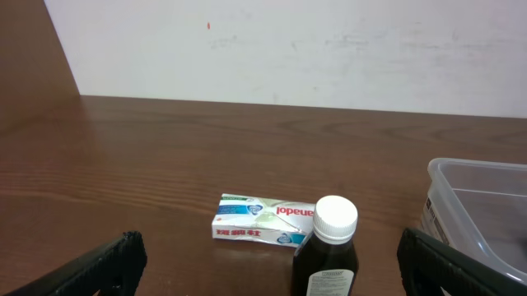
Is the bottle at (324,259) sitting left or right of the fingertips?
Right.
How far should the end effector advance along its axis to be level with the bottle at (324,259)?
67 millimeters.
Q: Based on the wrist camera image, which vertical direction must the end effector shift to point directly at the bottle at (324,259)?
Down.
